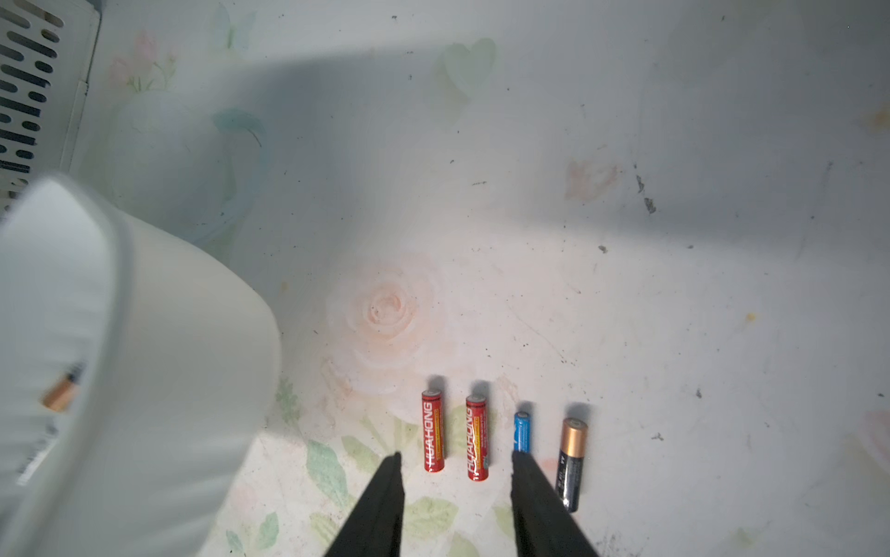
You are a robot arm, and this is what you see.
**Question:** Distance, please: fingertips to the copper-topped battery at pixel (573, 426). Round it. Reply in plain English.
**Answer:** The distance from the fingertips to the copper-topped battery at pixel (573, 426) is 12 cm.

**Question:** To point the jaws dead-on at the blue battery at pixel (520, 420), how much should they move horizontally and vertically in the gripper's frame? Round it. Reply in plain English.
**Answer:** The in-plane displacement from the gripper axis to the blue battery at pixel (520, 420) amounts to 5 cm right and 7 cm down.

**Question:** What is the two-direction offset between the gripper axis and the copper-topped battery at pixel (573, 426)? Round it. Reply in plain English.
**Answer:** In the gripper's own frame, pointing the fingers straight at the copper-topped battery at pixel (573, 426) calls for a shift of 7 cm right and 6 cm down.

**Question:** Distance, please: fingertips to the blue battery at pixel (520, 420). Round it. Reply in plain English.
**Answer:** The distance from the fingertips to the blue battery at pixel (520, 420) is 11 cm.

